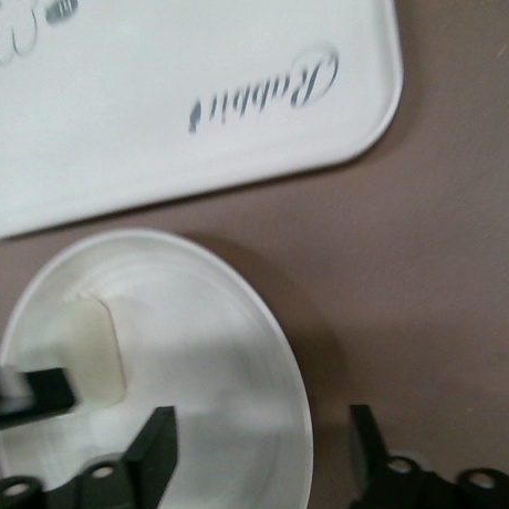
| the plate at x=205, y=351 camera distance | 23 cm |
| remaining end effector advance to the tray at x=90, y=107 | 11 cm |
| the tray at x=90, y=107 in-plane end effector correction | 11 cm left and 15 cm up |
| sideways alignment to the plate at x=205, y=351 | 3 cm left |
